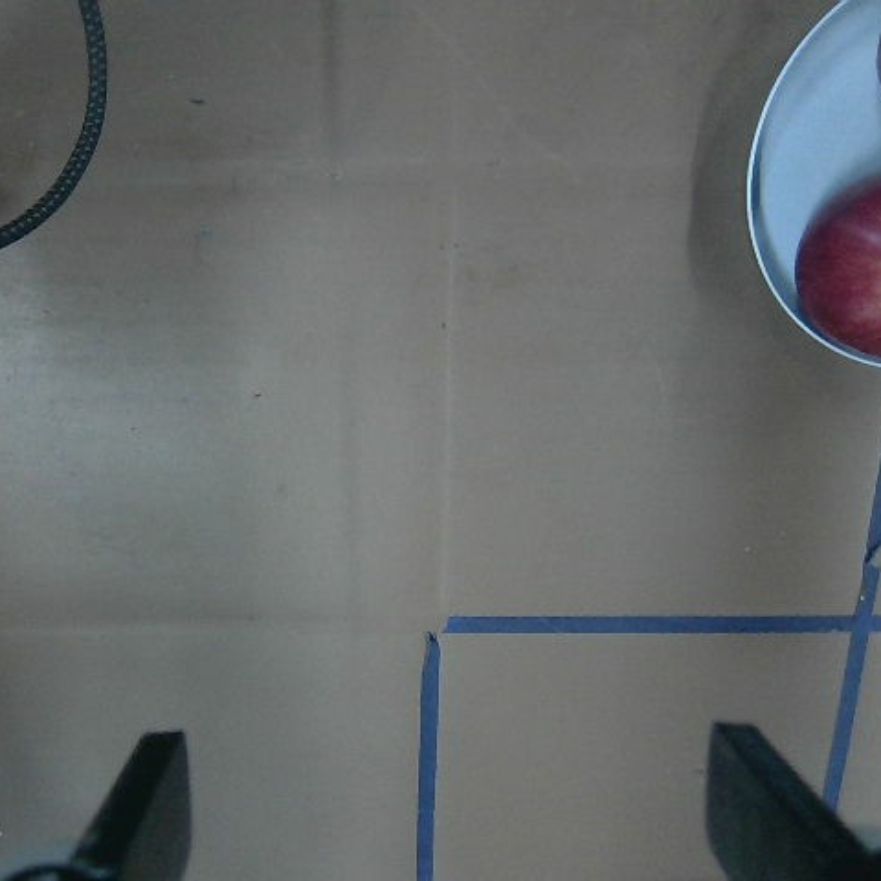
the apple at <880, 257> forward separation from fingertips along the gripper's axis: 7.8 inches.
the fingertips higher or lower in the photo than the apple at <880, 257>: Lower.
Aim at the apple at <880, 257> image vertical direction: Up.
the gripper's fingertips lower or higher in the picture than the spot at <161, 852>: Higher.
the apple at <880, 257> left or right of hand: Right.
